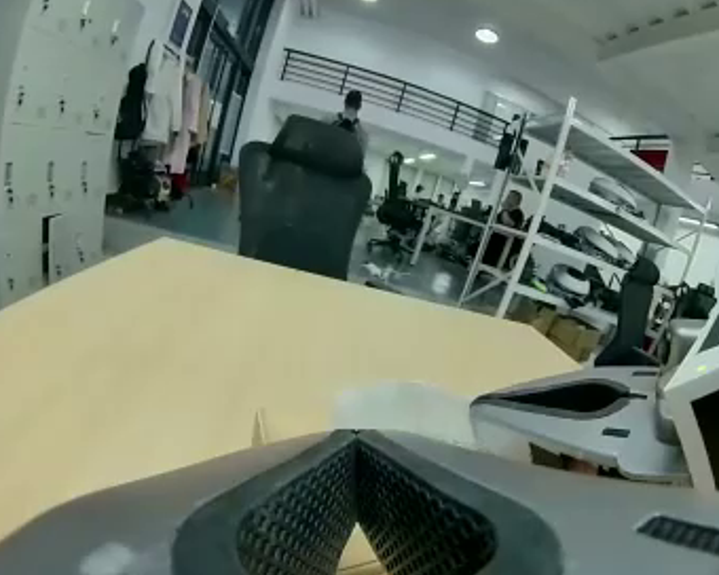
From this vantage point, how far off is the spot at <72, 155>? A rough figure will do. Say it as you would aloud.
four feet
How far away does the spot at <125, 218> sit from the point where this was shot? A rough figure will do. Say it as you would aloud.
seven feet
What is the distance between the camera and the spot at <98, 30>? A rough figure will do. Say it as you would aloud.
four feet
